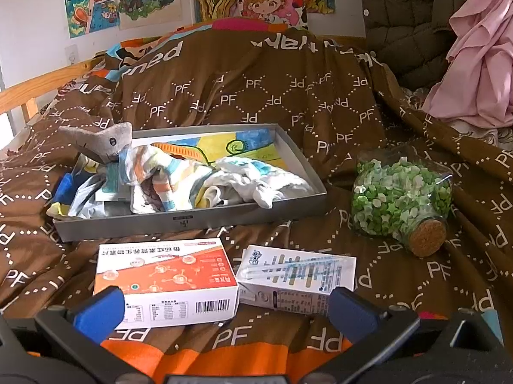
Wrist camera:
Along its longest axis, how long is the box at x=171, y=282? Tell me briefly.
That's around 120 mm.
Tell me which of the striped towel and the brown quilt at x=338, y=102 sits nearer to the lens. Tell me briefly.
The striped towel is the nearer one.
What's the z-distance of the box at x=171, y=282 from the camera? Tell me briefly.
I'd say 261 mm.
